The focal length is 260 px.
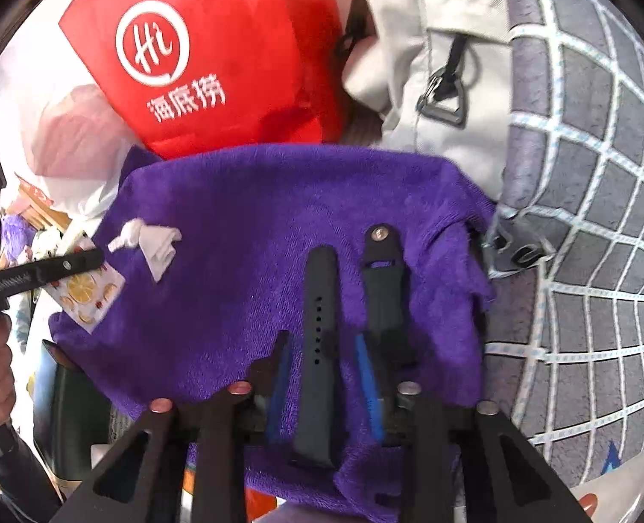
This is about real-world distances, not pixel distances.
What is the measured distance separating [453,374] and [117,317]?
0.839 feet

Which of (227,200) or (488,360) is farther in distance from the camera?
(227,200)

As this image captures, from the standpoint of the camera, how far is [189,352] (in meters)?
0.155

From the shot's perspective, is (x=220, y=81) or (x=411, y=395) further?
(x=220, y=81)

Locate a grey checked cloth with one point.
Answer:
(583, 236)

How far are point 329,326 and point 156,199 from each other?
0.215 m

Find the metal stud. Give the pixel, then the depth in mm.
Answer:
(379, 233), 168 mm

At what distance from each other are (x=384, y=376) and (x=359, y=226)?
11.6 centimetres

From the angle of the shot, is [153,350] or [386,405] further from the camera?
[153,350]

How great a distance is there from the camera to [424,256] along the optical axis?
0.444 ft

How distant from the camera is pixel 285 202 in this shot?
19.6cm

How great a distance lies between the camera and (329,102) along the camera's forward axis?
0.184 metres

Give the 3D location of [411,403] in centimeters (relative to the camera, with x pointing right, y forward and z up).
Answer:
(2.6, 6.5, -4.1)

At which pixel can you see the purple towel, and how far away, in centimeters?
[255, 246], 18.6 centimeters

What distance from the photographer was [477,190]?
0.141 meters

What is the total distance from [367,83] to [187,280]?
19.9 centimetres

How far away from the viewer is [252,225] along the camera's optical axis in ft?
0.638

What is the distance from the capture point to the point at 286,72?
0.144m

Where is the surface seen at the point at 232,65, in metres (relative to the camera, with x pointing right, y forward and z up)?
(-0.064, 0.140, 0.139)

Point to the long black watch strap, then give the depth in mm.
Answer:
(319, 347), 144 mm

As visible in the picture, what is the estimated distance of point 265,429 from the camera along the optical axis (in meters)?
0.061
